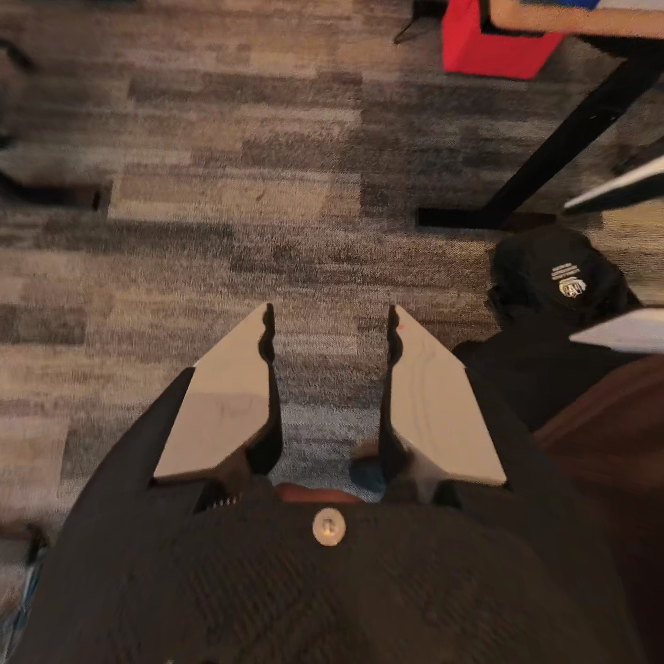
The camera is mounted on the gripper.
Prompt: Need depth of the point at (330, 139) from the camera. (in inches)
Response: around 46.5 in

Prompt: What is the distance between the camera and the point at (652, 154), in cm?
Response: around 109.0 cm

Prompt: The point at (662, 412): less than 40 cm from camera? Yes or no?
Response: yes

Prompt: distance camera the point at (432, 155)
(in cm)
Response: around 117.8 cm

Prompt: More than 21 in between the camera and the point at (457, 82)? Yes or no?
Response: yes

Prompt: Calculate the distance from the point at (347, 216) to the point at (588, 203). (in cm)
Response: around 105.8 cm

